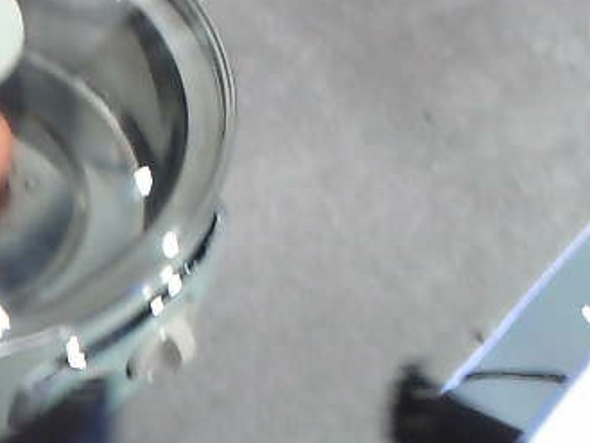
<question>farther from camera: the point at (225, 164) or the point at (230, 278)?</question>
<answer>the point at (230, 278)</answer>
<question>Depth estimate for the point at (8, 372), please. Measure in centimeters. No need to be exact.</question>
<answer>approx. 28 centimetres</answer>
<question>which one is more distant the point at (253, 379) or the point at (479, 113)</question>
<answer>the point at (479, 113)</answer>
